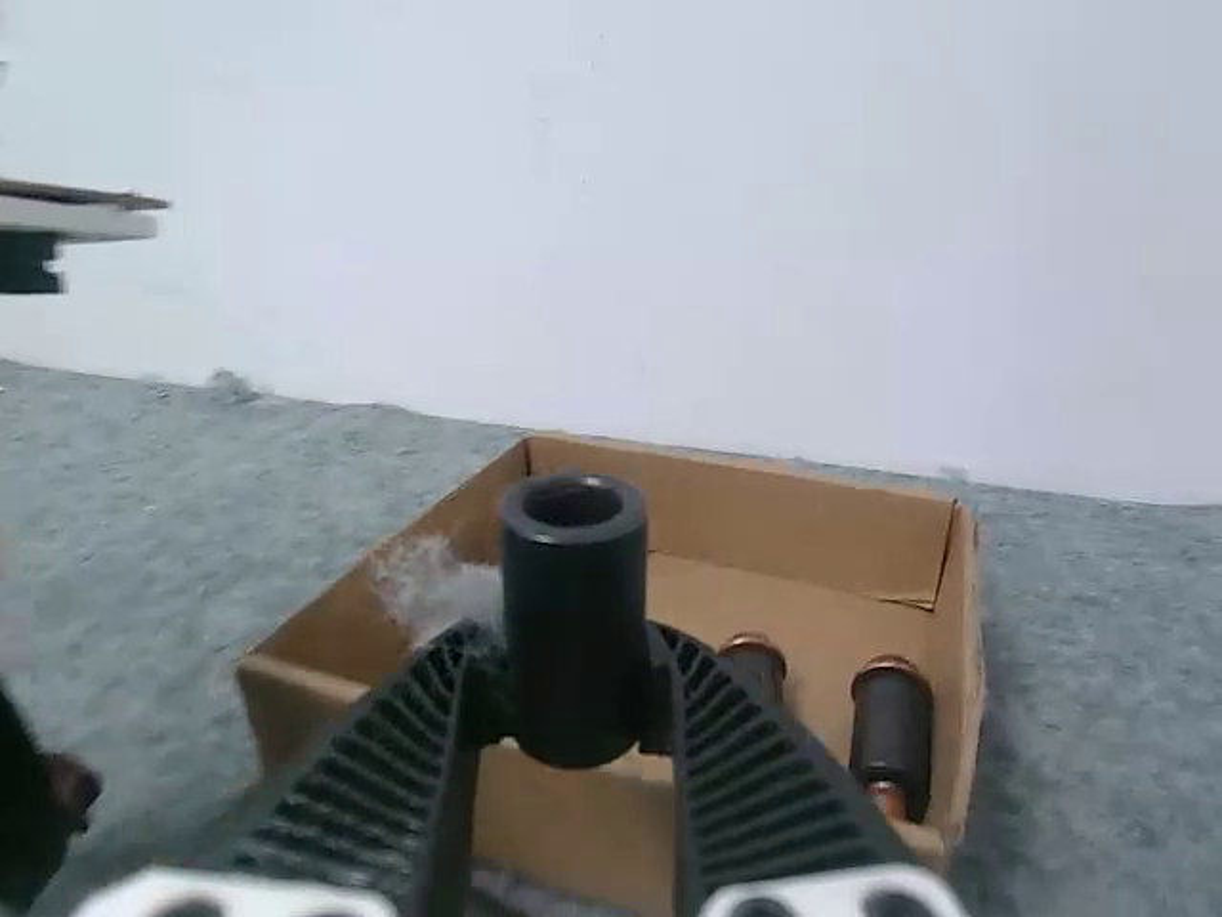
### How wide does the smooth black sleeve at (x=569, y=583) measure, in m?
Approximately 0.02 meters.

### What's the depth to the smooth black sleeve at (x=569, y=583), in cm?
Approximately 10 centimeters.

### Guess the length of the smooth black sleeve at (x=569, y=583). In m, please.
Approximately 0.04 meters.

